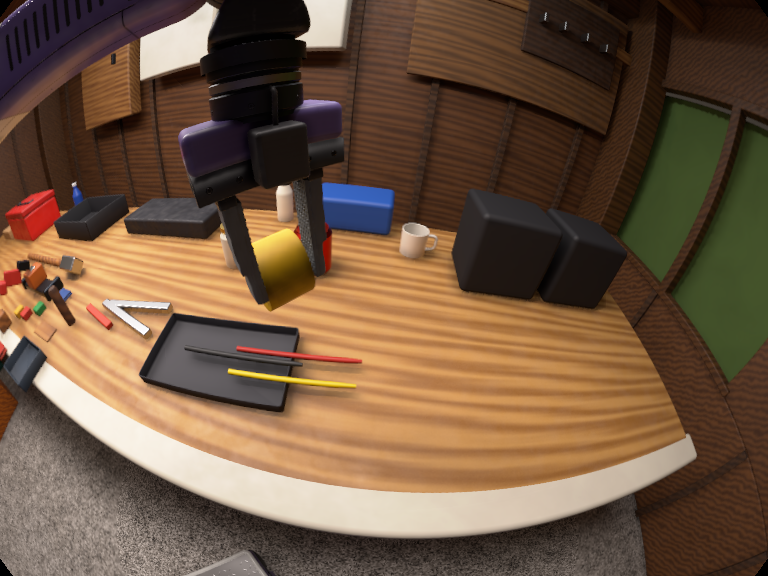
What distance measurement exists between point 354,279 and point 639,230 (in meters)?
2.26

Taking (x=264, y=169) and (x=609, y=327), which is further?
(x=609, y=327)

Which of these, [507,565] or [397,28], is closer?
[507,565]

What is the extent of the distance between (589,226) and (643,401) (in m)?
0.60

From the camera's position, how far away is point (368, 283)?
0.81 metres

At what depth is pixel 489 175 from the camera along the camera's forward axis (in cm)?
190.4

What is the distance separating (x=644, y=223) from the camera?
4.897 feet

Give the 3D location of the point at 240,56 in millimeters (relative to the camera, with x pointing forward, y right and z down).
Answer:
(101, -76, -123)

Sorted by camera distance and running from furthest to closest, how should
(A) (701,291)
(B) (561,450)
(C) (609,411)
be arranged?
1. (A) (701,291)
2. (C) (609,411)
3. (B) (561,450)

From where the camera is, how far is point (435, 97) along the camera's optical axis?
1554 millimetres

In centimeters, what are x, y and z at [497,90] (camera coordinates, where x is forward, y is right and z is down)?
(142.2, 73.6, -128.1)

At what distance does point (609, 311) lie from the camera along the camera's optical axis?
85.0cm

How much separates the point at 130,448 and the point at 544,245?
43.41 inches

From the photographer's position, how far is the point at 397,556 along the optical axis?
2.803 feet

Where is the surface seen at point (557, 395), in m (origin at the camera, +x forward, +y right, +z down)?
(0.562, 0.420, 0.260)

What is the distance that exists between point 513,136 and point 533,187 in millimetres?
447

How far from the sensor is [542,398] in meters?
0.56

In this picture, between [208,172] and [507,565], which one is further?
[507,565]

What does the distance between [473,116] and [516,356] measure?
5.585ft

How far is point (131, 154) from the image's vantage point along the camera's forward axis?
69.95 inches

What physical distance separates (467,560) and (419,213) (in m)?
2.27

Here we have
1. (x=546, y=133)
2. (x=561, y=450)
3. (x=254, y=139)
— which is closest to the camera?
(x=254, y=139)

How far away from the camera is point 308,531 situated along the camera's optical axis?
35.64 inches
